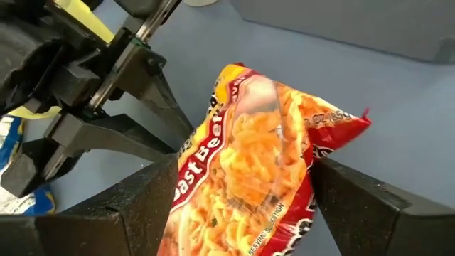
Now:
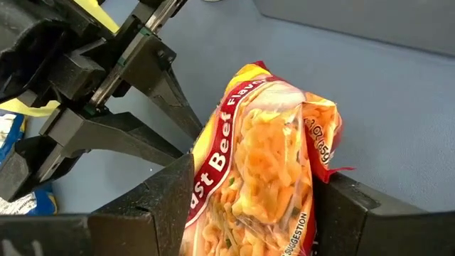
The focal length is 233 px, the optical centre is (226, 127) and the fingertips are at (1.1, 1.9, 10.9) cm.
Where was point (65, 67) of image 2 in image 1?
[64, 78]
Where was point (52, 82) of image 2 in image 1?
[54, 90]
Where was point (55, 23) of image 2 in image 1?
[54, 41]
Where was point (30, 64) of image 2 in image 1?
[34, 76]
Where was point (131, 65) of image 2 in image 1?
[123, 73]
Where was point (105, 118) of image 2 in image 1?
[102, 121]
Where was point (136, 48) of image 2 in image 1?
[127, 58]
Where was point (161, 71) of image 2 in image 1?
[150, 77]
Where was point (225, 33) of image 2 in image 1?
[210, 36]
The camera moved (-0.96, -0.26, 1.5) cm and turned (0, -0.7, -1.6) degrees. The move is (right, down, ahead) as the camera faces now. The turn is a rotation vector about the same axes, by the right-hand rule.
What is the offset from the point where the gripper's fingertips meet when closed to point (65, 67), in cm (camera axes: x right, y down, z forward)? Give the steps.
Match in image 1: (64, 78)
Lens distortion: small
With the camera's turn undone = (64, 78) rotated by (0, 0.7, 1.6) degrees = (70, 74)
Shift in y = 74 - 67 = 7 px, too small to triangulate
Depth ≈ 12.3 cm
Right of the camera = (x - centre x) · depth / focal length = (65 - 226) · 12.3 / 233 = -8.5 cm
Down from the camera = (y - centre y) · depth / focal length = (67 - 127) · 12.3 / 233 = -3.2 cm
Offset = (right, down, depth) - fingertips = (-8.5, -3.2, 12.3) - (1.1, 1.9, 10.9) = (-9.6, -5.1, 1.4) cm
If I closed now, would that point be between the fingertips? no
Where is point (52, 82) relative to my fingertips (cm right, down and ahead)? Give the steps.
Match in image 1: (54, 90)
Lens distortion: small
With the camera's turn undone = (54, 90) rotated by (0, 0.7, 1.6) degrees = (59, 86)
Shift in x = 59 - 52 = 7 px, too small to triangulate
Depth ≈ 12.6 cm
Right of the camera = (x - centre x) · depth / focal length = (52 - 226) · 12.6 / 233 = -9.4 cm
Down from the camera = (y - centre y) · depth / focal length = (82 - 127) · 12.6 / 233 = -2.4 cm
Offset = (right, down, depth) - fingertips = (-9.4, -2.4, 12.6) - (1.1, 1.9, 10.9) = (-10.5, -4.3, 1.7) cm
If I closed now, would that point be between the fingertips? no
